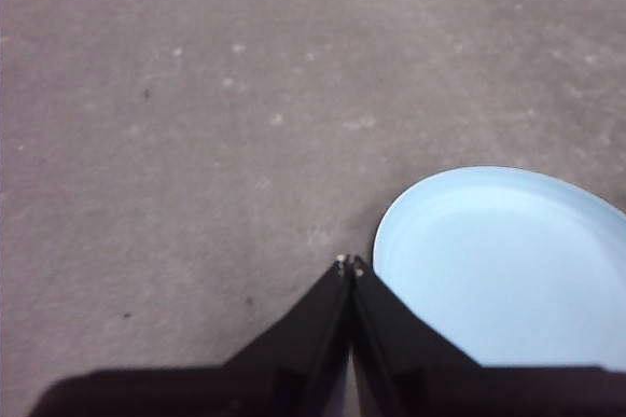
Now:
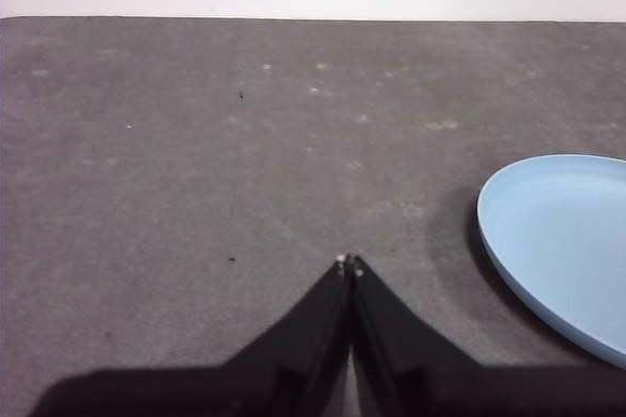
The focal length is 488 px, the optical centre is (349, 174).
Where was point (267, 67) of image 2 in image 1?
[178, 52]
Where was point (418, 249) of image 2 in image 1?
hidden
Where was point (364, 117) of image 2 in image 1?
[279, 118]
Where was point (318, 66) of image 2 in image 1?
[234, 48]
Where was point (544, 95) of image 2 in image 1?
[467, 76]
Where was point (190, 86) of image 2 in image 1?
[91, 86]
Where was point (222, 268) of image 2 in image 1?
[117, 327]
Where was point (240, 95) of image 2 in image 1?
[146, 94]
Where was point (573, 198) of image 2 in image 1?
[475, 214]
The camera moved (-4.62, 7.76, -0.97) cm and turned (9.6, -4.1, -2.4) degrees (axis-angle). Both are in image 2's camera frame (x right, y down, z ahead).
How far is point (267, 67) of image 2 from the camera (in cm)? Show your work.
Match in image 1: (178, 52)
Lens distortion: small
With the camera's turn undone = (178, 52) rotated by (-9.6, 4.1, 2.4) degrees = (224, 132)
Parallax in y = 132 - 67 = 65 px
Pixels from centre = 132 - 174 = -42 px
Depth = (focal length * move down - pixels from centre * move ahead) / parallax = (488 * 7.76 - (-42) * (-0.97)) / 65 = (3786.88 - 40.74) / 65 = 3746.14 / 65 = 57.6 cm
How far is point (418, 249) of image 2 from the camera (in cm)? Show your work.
Match in image 1: hidden, so can't triangulate
Depth by eye ~ 31.6 cm
